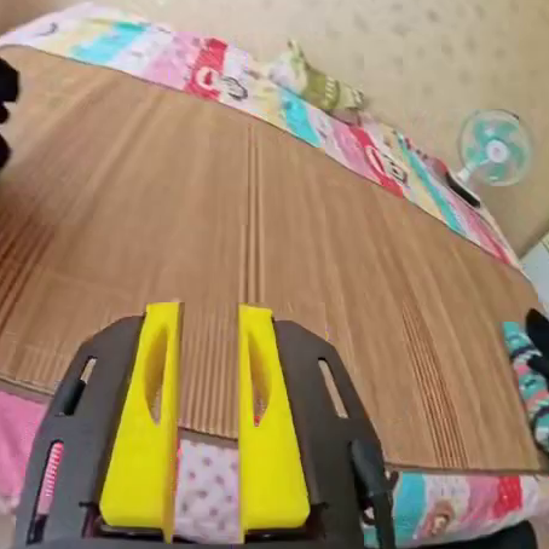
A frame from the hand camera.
- Estimate depth: the surface at [207, 169]. Roughly is fine.
- 656 millimetres
- The surface at [301, 82] closer than 580 millimetres to the lens?
- No
- What's the camera depth reading for the surface at [51, 256]? Roughly is fine.
- 367 millimetres
- In this image, is the surface at [293, 260] over 310 millimetres away from the camera?
- Yes
